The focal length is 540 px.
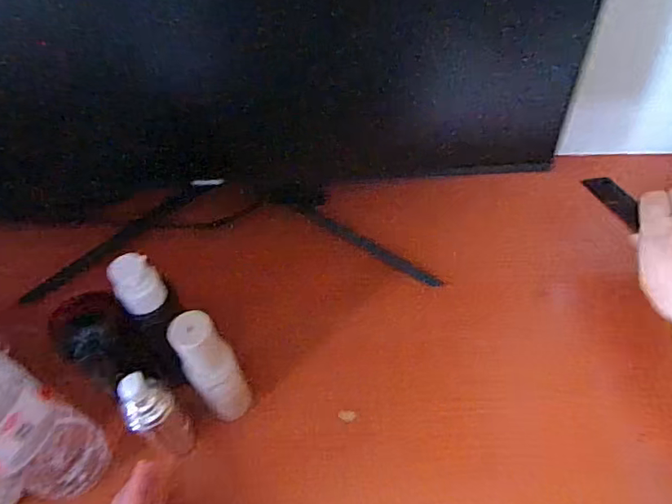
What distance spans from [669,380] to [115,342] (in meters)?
0.489

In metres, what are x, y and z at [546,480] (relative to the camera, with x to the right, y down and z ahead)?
(0.220, 0.239, 0.558)

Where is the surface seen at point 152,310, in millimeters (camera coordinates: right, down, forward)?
(-136, 43, 395)

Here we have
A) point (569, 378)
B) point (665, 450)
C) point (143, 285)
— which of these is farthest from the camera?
point (569, 378)

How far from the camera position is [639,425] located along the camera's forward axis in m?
0.512

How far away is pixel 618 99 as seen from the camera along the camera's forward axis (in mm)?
583

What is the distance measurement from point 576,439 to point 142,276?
454mm

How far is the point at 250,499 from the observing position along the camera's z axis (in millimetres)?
582

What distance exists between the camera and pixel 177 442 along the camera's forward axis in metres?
0.437

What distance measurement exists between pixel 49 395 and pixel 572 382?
1.573 ft

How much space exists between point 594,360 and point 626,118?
0.874 ft

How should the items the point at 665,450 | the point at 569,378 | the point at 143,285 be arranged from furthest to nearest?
the point at 569,378, the point at 665,450, the point at 143,285

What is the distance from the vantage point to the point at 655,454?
50.1 centimetres

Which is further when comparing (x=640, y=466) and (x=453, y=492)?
(x=453, y=492)

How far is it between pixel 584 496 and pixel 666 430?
10.6 cm

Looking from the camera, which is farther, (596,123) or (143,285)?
(596,123)

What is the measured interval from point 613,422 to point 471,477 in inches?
6.27

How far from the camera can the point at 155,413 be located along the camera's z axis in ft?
1.241

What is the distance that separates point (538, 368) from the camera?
1.873 feet

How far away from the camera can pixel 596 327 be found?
53.8cm

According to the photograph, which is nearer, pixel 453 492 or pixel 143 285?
pixel 143 285

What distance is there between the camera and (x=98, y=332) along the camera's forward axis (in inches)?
15.85

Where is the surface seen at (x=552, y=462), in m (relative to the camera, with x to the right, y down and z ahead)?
(0.225, 0.219, 0.557)
